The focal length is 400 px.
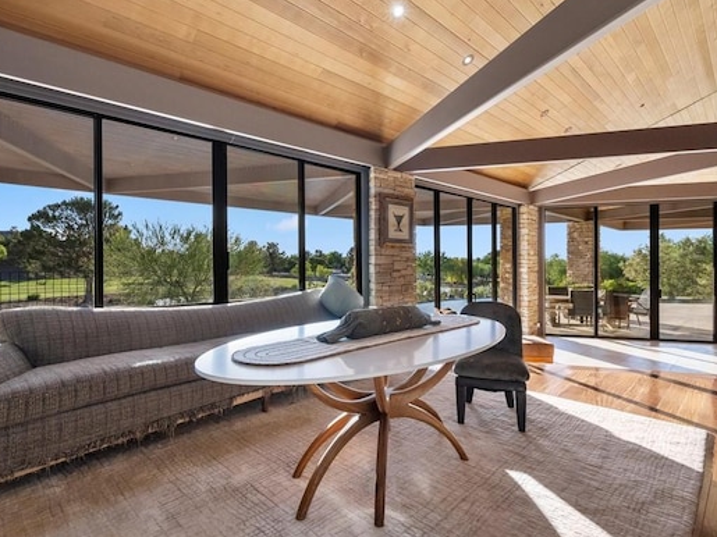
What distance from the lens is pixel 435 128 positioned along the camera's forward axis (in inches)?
153

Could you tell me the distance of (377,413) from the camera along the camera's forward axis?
2269 millimetres

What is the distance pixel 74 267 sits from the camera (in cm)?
296

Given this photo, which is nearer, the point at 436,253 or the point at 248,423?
the point at 248,423

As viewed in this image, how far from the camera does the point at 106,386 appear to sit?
7.66 ft

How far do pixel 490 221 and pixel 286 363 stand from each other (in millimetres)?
6242

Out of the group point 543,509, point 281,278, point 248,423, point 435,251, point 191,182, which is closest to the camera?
point 543,509

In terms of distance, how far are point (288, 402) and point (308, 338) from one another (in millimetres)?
1483

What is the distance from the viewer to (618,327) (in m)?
7.59

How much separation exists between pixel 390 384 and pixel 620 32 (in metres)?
3.55

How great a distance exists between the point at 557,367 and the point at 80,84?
544 cm

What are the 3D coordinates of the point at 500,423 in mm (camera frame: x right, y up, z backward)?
(1048, -1154, -3092)

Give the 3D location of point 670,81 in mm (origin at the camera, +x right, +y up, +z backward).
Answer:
(3017, 1826, -4058)

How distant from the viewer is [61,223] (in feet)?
9.46

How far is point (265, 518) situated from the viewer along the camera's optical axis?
1898mm

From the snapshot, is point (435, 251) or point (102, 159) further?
point (435, 251)

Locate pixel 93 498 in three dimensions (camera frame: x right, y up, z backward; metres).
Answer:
(-1.35, -1.17, -2.00)

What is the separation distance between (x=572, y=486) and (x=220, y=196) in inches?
137

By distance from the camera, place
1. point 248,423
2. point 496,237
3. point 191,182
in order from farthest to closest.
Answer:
point 496,237, point 191,182, point 248,423

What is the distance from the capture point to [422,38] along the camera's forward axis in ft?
10.9

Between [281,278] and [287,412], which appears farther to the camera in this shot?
[281,278]

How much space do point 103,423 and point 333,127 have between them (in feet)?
11.5

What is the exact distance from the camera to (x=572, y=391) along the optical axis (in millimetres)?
3959
